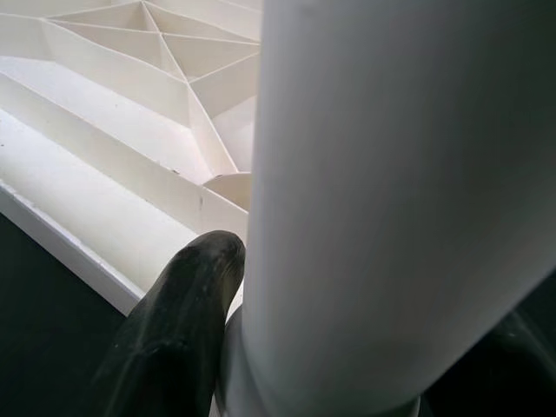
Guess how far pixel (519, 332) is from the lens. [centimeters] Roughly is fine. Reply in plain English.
I'd estimate 6 centimeters.
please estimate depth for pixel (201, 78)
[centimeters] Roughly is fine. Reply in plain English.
22 centimeters.
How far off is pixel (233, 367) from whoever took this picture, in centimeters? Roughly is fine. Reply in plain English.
7 centimeters, roughly.
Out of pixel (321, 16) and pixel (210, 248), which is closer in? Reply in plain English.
I'd say pixel (321, 16).
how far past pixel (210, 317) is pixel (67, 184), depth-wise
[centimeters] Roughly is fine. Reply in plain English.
Depth difference is 13 centimeters.
